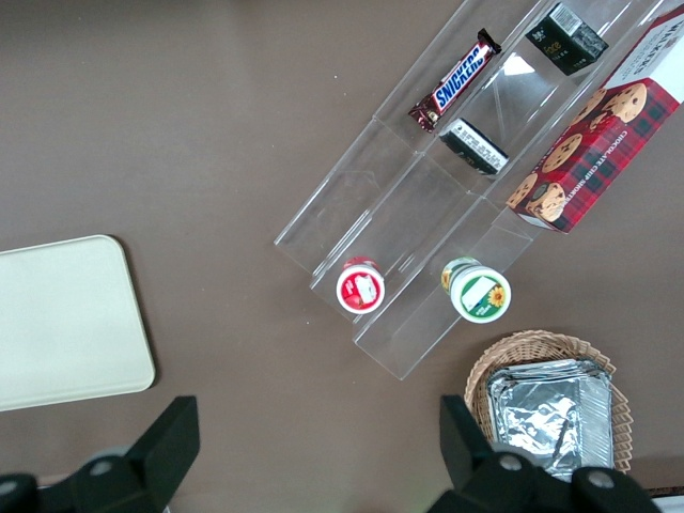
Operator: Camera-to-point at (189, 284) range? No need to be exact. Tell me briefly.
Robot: The depth is 635 millimetres.
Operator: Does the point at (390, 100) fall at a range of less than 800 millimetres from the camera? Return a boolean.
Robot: true
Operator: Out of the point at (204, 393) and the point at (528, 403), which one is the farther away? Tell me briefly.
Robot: It would be the point at (204, 393).
